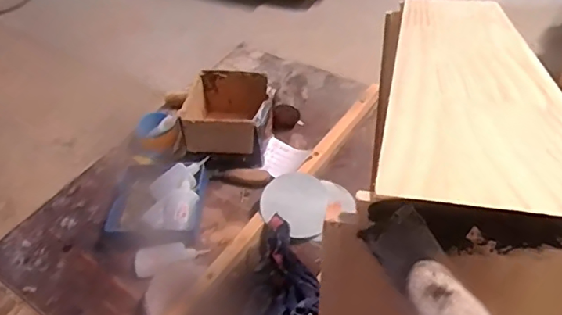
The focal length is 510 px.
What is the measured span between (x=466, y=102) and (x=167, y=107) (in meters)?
0.801

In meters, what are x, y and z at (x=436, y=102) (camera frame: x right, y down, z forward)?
(0.085, -0.030, 0.279)

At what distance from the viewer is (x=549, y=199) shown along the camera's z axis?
19.0 cm

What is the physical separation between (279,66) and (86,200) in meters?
0.468

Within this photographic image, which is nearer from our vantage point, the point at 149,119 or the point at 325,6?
the point at 149,119

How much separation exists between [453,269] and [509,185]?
0.131ft

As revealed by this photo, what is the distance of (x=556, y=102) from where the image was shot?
0.279 metres

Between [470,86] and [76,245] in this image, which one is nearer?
[470,86]

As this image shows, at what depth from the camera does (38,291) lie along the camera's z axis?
0.760 meters

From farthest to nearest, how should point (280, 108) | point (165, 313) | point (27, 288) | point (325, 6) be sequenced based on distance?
point (325, 6)
point (280, 108)
point (27, 288)
point (165, 313)

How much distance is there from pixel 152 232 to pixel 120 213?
7.9 cm

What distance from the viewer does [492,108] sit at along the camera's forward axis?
27.3 centimetres

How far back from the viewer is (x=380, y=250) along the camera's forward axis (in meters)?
0.201

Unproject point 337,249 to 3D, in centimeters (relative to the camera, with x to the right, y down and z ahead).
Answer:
(2.3, 3.8, 21.0)

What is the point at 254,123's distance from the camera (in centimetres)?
82.7

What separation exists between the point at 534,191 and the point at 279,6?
2526mm

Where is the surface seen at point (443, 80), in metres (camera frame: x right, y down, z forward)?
(0.100, -0.048, 0.314)

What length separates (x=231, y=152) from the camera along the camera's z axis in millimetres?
855

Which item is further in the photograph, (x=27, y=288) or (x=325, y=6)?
(x=325, y=6)

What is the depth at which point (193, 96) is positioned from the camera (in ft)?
2.942

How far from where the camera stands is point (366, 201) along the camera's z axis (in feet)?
0.654

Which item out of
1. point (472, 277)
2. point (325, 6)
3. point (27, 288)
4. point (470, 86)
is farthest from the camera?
point (325, 6)

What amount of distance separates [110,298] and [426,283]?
66.1 centimetres
